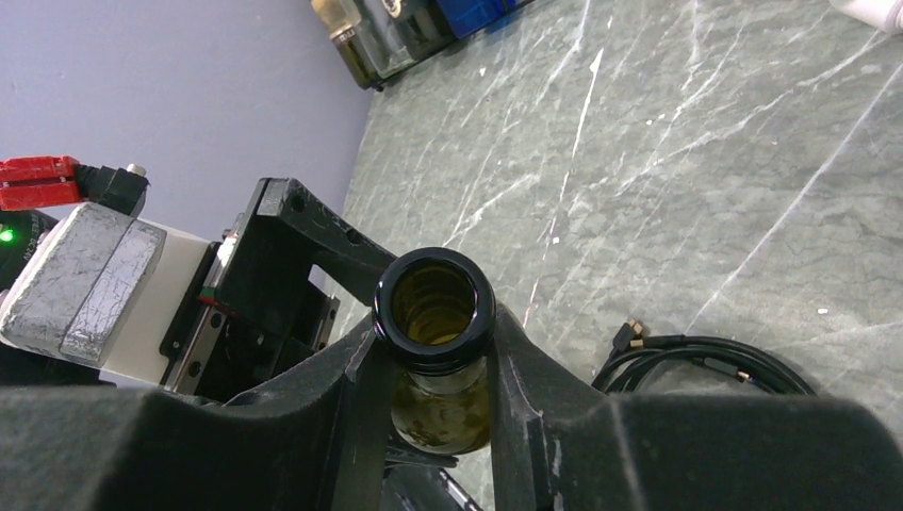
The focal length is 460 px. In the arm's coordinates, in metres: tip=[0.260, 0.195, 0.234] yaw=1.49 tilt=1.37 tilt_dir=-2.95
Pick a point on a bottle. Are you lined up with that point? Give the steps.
Bottle: at (433, 300)
Spot straight below the gripper: (442, 311)
Error right in the picture: about 0.008 m
Error up in the picture: about 0.001 m
Picture right, in the arm's axes = (cos(yaw), sin(yaw)) = (cos(1.49), sin(1.49)) = (0.081, 0.997)
Picture up, in the arm's axes = (-sin(yaw), cos(yaw)) = (-0.997, 0.081)
Move = error right * picture right + error up * picture up = 0.008 * (0.081, 0.997) + 0.001 * (-0.997, 0.081) = (0.000, 0.008) m
Goal = tip + move = (0.260, 0.195) + (0.000, 0.008) = (0.260, 0.203) m
Length of the move = sqrt(0.000^2 + 0.008^2) = 0.008 m
Lined up (within 0.02 m)? 0.008 < 0.02, so yes
